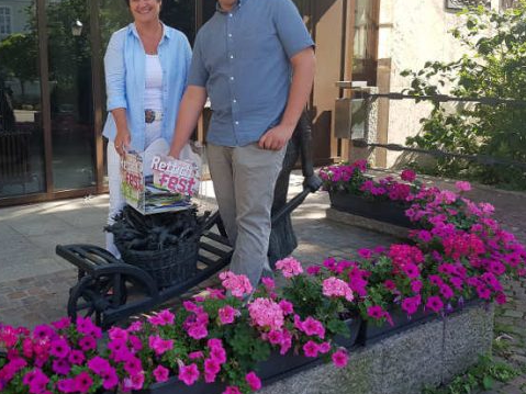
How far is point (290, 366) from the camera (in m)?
2.336
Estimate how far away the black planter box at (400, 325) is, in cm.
271.9
